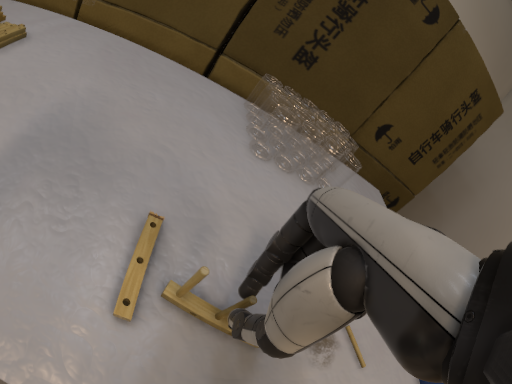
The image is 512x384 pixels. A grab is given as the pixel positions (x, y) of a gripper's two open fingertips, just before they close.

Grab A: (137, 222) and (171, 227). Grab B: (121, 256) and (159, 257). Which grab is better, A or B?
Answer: B

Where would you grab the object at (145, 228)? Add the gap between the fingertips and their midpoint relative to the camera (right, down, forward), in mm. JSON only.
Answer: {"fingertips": [[108, 263], [167, 263]], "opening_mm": 74, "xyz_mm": [-138, 85, 249]}

